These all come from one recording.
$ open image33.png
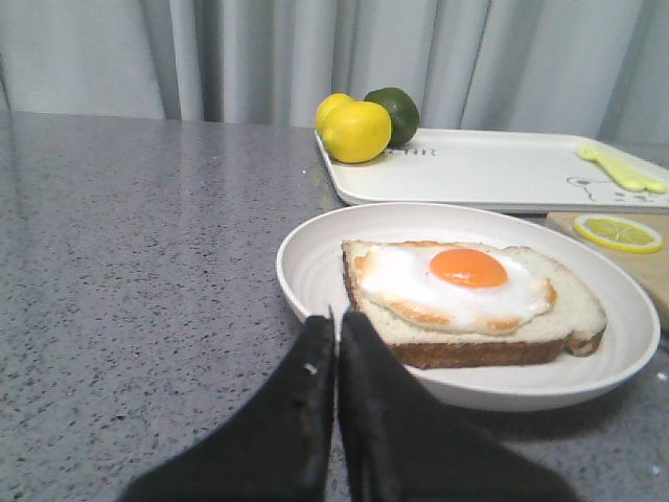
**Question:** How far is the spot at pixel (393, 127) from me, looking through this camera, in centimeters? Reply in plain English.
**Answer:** That's 58.6 cm.

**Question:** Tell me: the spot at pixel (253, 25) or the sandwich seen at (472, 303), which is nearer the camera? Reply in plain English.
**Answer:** The sandwich seen at (472, 303) is closest.

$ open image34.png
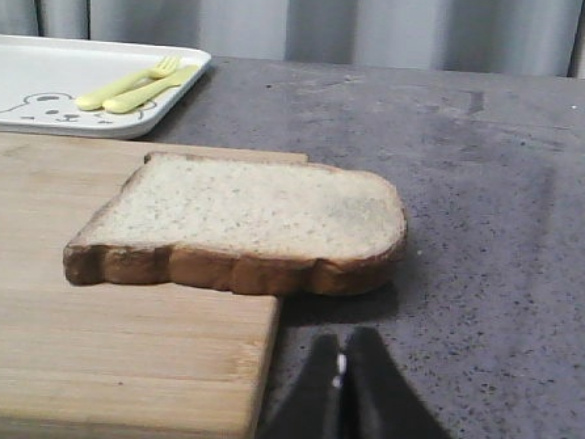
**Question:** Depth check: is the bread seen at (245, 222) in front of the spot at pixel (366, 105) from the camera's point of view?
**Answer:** yes

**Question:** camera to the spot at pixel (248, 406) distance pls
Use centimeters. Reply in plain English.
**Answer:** About 20.9 cm from the camera.

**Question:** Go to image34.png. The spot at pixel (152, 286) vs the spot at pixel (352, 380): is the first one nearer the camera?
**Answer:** no

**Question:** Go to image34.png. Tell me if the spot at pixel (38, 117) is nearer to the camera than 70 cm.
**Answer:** yes

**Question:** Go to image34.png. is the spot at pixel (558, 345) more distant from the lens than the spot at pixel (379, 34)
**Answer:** no

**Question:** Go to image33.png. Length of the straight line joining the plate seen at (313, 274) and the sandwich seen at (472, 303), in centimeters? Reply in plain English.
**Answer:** About 9.6 cm apart.

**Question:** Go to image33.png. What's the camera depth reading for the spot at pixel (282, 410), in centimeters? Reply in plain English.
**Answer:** The spot at pixel (282, 410) sits about 7.6 cm away.

